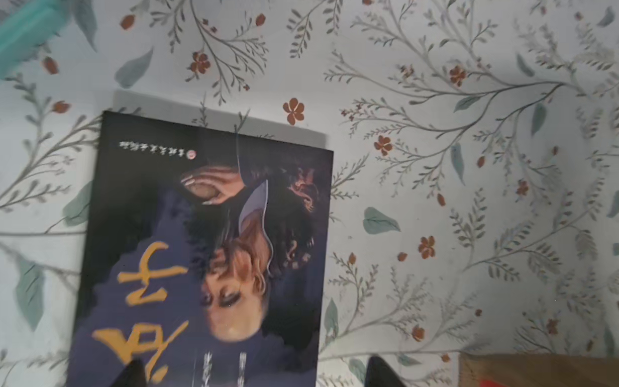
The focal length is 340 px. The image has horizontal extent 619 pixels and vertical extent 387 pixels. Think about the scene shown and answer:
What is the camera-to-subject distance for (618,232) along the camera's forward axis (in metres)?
0.370

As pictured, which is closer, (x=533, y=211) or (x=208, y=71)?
(x=208, y=71)

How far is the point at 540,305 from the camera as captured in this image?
1.073ft

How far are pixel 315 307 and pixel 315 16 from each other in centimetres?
19.1

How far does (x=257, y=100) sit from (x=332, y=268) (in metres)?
0.122

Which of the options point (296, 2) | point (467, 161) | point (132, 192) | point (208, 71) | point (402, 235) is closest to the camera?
point (132, 192)

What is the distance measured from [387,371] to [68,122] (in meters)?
0.199

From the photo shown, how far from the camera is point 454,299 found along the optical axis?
0.290 metres

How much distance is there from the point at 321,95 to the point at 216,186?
3.98 inches

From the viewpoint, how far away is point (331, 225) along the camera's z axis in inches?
9.80

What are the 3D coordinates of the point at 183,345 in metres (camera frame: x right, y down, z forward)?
(-0.074, 0.083, 0.190)

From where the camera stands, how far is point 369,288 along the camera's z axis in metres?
0.259

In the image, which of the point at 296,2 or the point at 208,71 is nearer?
the point at 208,71

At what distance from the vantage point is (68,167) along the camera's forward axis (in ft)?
0.580

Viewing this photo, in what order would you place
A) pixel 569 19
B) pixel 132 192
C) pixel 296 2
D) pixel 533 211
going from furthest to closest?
pixel 569 19
pixel 533 211
pixel 296 2
pixel 132 192

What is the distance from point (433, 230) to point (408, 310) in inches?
2.37

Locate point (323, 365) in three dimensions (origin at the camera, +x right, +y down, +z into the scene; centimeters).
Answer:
(0.7, 11.2, 24.4)

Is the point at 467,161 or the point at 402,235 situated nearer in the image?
the point at 402,235

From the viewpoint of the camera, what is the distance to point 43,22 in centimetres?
15.7

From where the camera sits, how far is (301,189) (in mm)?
225

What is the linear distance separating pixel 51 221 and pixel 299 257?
5.95 inches

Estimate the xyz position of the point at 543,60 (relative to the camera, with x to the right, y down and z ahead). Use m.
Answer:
(0.203, -0.111, 0.338)

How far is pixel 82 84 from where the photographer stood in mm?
180
